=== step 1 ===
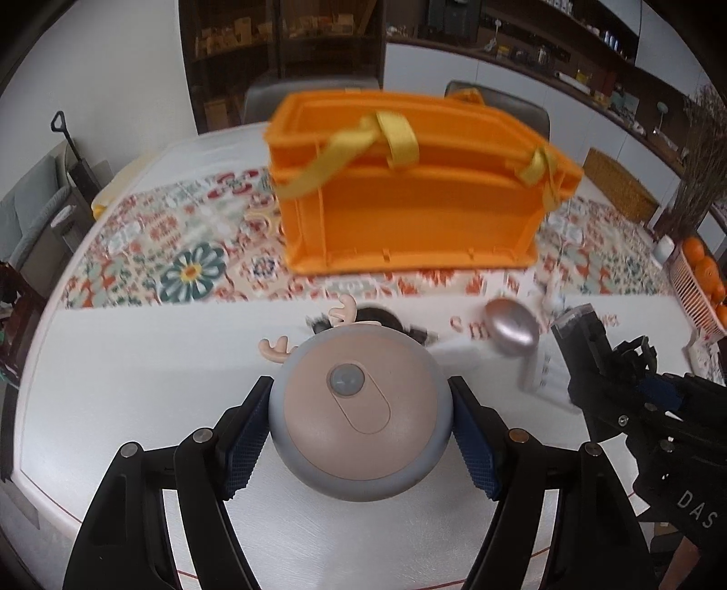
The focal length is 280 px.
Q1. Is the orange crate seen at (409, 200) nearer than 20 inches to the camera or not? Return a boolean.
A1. true

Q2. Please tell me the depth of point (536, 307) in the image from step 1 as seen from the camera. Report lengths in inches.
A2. 10.6

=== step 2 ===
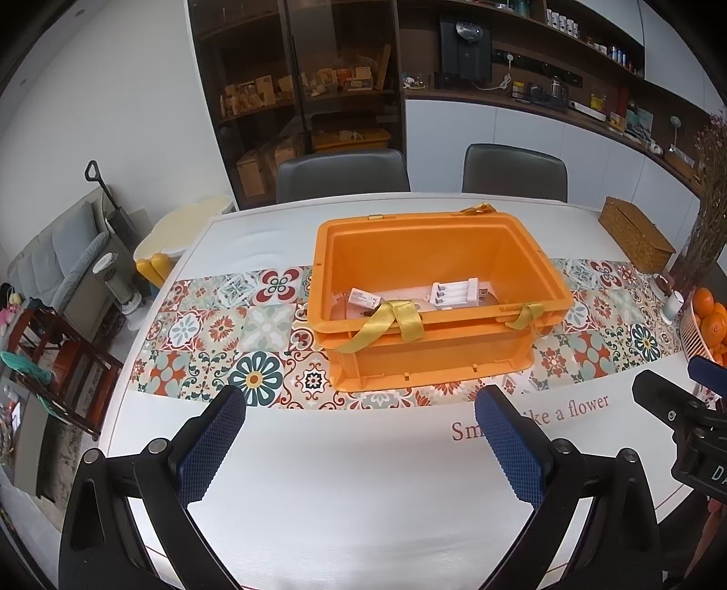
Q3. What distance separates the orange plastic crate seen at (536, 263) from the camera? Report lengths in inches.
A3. 12.1

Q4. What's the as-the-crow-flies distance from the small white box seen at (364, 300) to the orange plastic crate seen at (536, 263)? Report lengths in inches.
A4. 9.9

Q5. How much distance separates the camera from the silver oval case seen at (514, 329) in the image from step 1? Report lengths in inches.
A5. 8.7

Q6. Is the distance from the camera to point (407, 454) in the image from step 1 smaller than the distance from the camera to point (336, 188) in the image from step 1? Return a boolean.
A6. true

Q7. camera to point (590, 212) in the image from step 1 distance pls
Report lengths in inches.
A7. 16.8

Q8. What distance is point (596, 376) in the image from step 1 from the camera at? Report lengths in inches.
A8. 3.7

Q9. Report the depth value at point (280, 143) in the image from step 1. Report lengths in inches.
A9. 6.2

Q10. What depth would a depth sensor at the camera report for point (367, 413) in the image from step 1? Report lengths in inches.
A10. 3.4

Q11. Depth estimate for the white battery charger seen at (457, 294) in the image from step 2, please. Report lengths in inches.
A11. 16.3

